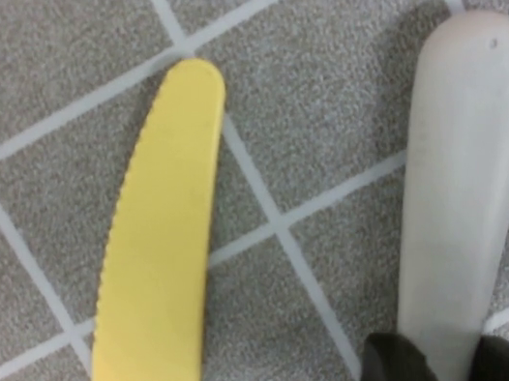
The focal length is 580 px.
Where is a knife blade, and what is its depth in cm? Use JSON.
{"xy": [157, 283], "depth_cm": 12.0}
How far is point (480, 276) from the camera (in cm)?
10.8
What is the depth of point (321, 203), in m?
0.12
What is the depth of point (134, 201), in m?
0.12
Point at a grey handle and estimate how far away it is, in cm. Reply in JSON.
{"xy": [465, 186], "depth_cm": 10.5}
